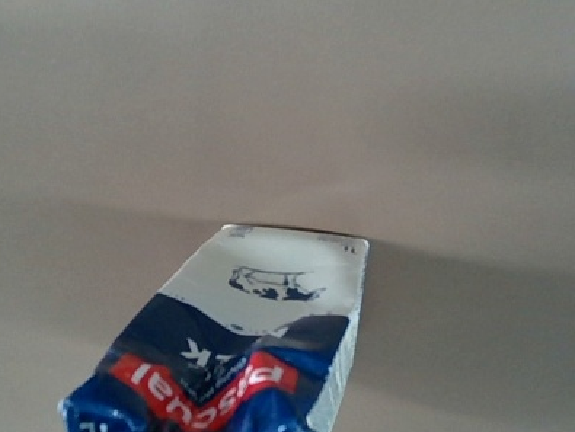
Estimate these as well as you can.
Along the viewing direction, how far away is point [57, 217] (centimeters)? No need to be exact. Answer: ~30 cm.
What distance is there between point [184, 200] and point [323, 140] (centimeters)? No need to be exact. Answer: ~8 cm.
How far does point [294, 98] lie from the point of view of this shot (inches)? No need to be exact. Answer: ~10 in.
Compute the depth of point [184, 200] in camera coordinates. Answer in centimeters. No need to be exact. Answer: ~29 cm.
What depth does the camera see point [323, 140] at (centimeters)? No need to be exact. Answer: ~26 cm.
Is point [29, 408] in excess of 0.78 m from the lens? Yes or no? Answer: No.
